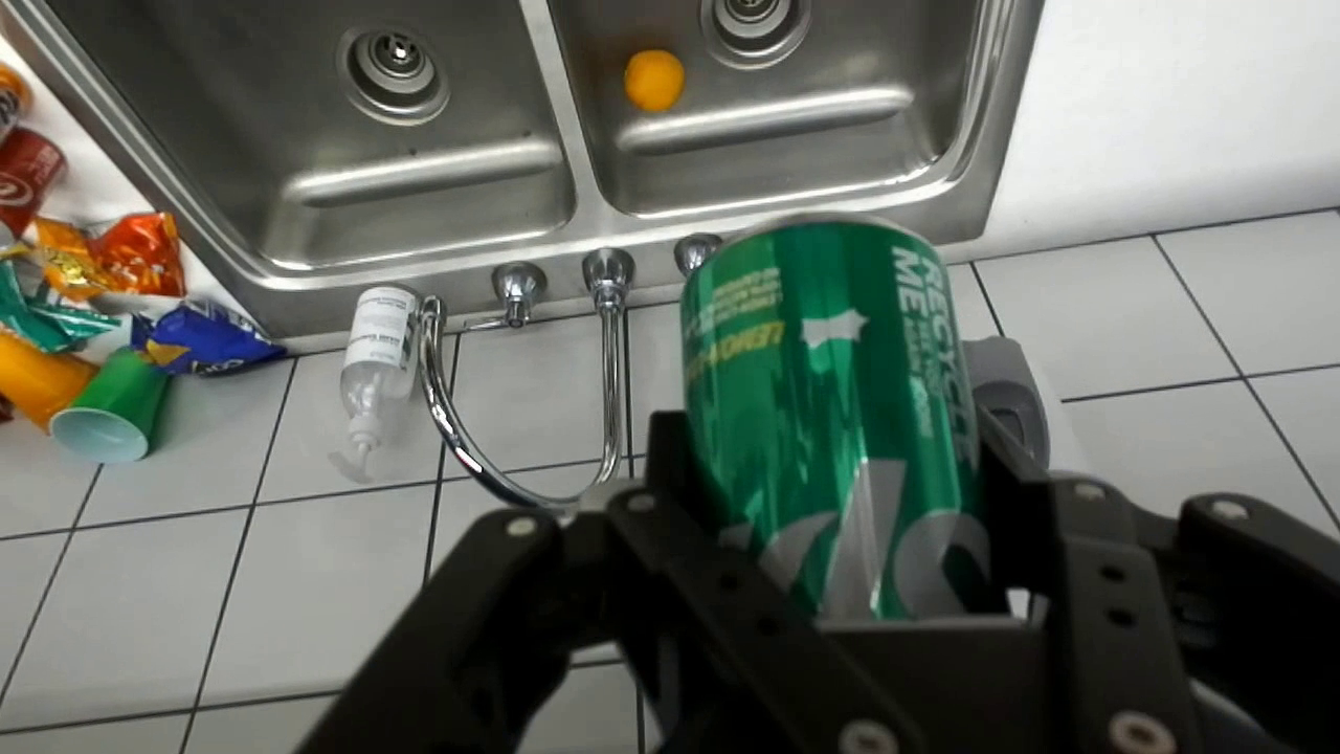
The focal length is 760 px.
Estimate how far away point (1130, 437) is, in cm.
72.9
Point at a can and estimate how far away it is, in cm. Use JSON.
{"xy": [826, 387], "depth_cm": 13.1}
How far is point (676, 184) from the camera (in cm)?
82.4
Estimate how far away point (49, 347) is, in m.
0.788
